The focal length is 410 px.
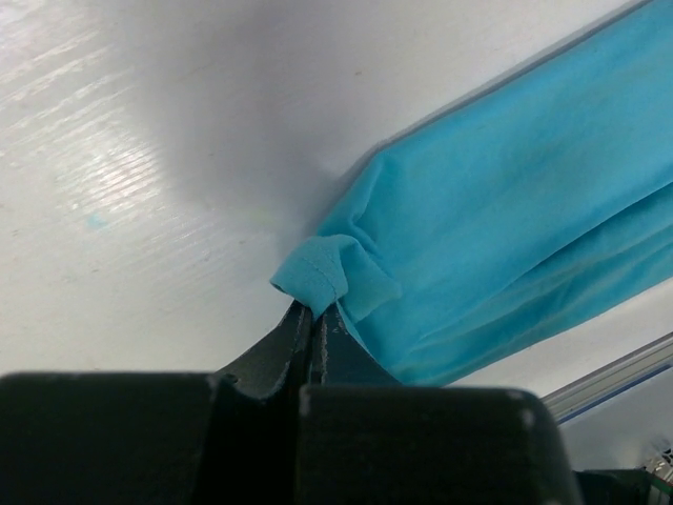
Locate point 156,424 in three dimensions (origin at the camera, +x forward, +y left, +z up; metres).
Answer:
(0.031, 0.014, -0.013)

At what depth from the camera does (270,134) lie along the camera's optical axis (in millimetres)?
142

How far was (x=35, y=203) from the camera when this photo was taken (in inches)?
5.20

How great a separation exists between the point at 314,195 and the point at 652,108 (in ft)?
0.518

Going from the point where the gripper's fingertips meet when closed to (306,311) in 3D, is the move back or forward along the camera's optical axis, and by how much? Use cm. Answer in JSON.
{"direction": "back", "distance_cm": 2.6}

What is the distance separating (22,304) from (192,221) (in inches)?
2.83

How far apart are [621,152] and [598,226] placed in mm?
45

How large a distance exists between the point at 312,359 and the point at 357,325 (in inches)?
4.45

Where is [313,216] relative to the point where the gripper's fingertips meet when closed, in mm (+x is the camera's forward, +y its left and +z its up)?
(21, 3, 34)

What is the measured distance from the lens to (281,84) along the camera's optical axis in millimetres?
132

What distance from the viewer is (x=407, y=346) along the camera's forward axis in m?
0.229

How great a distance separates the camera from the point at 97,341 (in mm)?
176

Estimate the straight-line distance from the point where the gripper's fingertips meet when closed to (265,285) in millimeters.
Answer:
45

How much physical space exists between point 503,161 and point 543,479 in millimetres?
168

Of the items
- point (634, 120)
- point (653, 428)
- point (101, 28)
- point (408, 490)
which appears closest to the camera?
point (408, 490)

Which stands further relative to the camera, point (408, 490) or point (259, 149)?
point (259, 149)

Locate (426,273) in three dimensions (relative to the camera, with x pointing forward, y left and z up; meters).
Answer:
(0.204, -0.045, -0.009)

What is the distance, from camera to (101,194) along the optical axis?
137 mm

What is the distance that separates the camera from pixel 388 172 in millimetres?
163

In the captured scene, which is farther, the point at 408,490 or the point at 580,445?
the point at 580,445

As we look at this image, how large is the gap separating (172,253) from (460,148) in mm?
121

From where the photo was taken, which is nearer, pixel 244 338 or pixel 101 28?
pixel 101 28

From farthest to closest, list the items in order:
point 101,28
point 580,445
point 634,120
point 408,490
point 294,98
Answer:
1. point 580,445
2. point 634,120
3. point 294,98
4. point 101,28
5. point 408,490

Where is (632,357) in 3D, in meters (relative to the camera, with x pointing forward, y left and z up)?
(0.386, -0.283, -0.097)

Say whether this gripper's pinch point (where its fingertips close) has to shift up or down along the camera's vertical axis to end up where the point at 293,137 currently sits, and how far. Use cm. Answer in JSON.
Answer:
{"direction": "up", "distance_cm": 5.9}

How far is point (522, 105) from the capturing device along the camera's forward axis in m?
0.161

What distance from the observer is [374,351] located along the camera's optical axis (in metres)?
0.223
